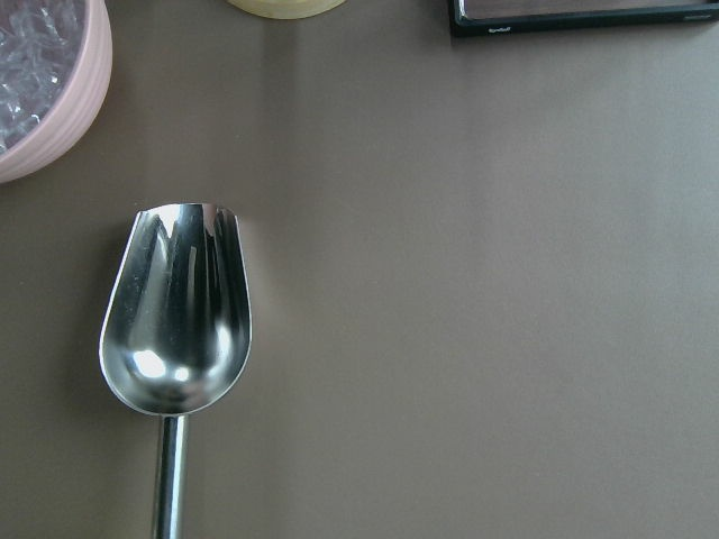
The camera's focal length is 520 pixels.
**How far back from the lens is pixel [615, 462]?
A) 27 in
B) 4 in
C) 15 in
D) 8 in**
C)

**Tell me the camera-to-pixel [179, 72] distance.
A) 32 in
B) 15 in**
B)

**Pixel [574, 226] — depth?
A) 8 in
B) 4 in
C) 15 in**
C)

